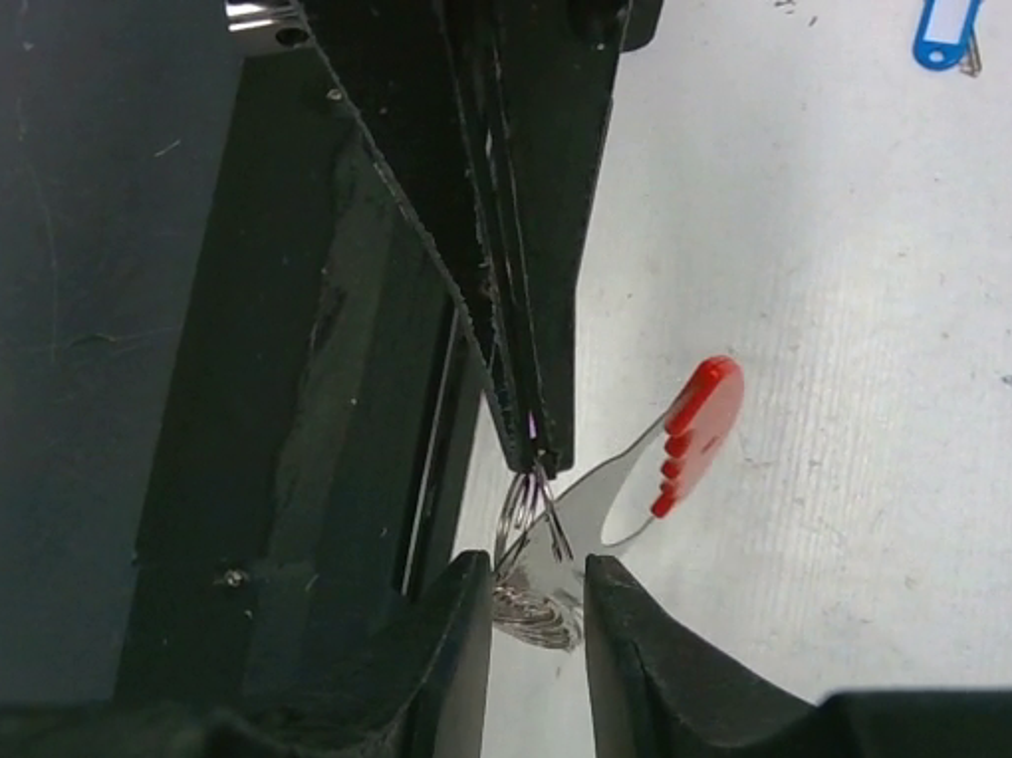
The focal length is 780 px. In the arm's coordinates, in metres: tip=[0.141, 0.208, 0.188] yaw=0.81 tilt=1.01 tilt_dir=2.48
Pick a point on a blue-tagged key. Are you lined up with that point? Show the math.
Blue-tagged key: pixel (943, 38)
Going straight down, the gripper lands at: (612, 577)
Gap right in the picture: about 0.151 m
Gap up in the picture: about 0.236 m
Picture right, in the arm's axes = (cos(yaw), sin(yaw)) = (cos(0.81), sin(0.81)) = (0.689, 0.724)
Picture up, in the arm's axes = (-sin(yaw), cos(yaw)) = (-0.724, 0.689)
Move = gap right * picture right + gap up * picture up = 0.151 * (0.689, 0.724) + 0.236 * (-0.724, 0.689) = (-0.067, 0.272) m
New position = tip + move = (0.141, 0.208) + (-0.067, 0.272) = (0.074, 0.480) m
Distance to move = sqrt((-0.067)^2 + 0.272^2) = 0.280 m
Lined up (within 0.02 m)? 0.280 >= 0.02, so no
